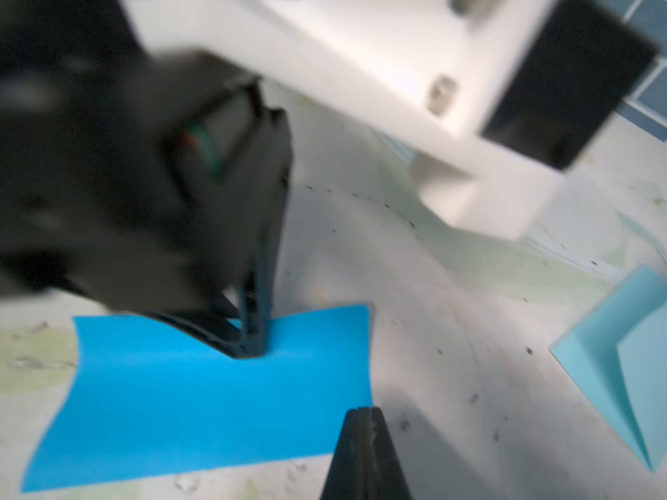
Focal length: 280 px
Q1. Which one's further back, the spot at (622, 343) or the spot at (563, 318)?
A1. spot at (563, 318)

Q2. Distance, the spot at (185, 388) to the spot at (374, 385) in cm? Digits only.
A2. 7.9

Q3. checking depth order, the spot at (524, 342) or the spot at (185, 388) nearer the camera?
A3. spot at (185, 388)

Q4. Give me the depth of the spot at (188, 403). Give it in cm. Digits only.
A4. 11.6

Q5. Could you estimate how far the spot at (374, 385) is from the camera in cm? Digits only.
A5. 12.5

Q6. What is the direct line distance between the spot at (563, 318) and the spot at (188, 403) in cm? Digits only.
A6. 19.8

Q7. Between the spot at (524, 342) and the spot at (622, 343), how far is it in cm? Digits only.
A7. 4.0

